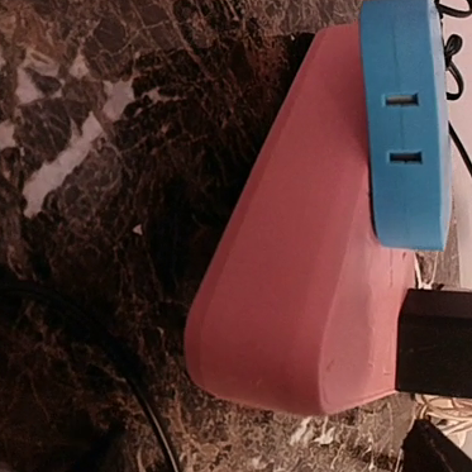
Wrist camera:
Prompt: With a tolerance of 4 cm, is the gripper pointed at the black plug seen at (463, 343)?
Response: No.

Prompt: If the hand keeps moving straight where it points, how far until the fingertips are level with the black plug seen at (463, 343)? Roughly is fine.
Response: Roughly 4 cm.

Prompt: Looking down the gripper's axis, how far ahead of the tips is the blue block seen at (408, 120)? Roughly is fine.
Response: Roughly 3 cm.

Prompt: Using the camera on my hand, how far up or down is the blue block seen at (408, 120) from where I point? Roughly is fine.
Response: Up 7 cm.

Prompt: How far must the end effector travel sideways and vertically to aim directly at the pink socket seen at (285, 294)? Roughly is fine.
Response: Right 0 cm; up 4 cm.

